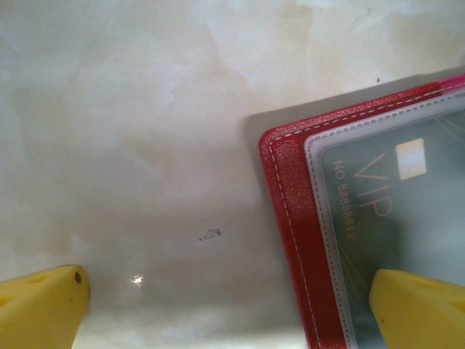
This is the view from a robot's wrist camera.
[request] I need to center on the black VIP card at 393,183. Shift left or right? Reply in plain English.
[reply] Relative to the gripper, the black VIP card at 393,183 is on the right.
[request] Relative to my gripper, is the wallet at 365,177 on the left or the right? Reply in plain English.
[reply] With respect to the fingers, the wallet at 365,177 is located on the right.
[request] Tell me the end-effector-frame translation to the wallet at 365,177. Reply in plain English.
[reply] In the end effector's own frame, reaching the wallet at 365,177 takes a move of 0.041 m right, 0.034 m up and 0.008 m forward.
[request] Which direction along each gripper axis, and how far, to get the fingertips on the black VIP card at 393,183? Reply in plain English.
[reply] The TCP reaches the black VIP card at 393,183 after a tool-frame translation of 0.050 m right, 0.032 m up and 0.008 m forward.
